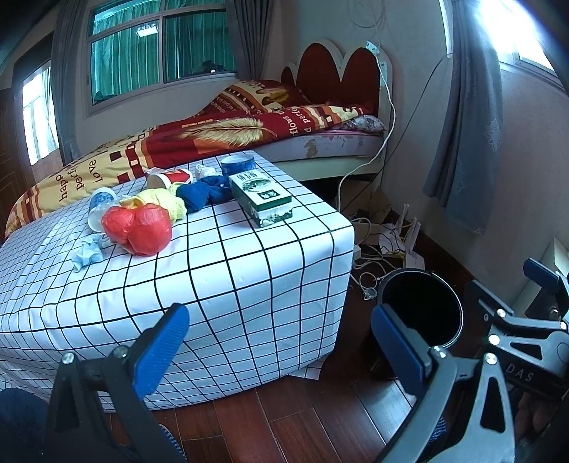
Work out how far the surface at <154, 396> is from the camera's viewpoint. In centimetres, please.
The z-distance from the camera to the surface at <154, 396> is 33.7 cm.
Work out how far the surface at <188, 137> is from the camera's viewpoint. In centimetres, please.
The z-distance from the camera to the surface at <188, 137> is 64.0 cm.
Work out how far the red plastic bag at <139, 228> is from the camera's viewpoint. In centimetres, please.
The z-distance from the camera to the red plastic bag at <139, 228> is 24.1 cm.
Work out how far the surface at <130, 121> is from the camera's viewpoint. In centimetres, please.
The z-distance from the camera to the surface at <130, 121> is 148.0 cm.
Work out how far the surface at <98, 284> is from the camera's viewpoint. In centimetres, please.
The z-distance from the camera to the surface at <98, 284> is 21.2 cm.
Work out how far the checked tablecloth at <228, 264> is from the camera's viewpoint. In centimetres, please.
The z-distance from the camera to the checked tablecloth at <228, 264> is 24.7 cm.
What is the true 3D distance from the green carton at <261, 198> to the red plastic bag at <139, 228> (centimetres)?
The green carton at <261, 198> and the red plastic bag at <139, 228> sit about 17.1 cm from each other.
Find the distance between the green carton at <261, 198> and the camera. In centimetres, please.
Along the camera's viewing axis, the green carton at <261, 198> is 28.8 cm out.
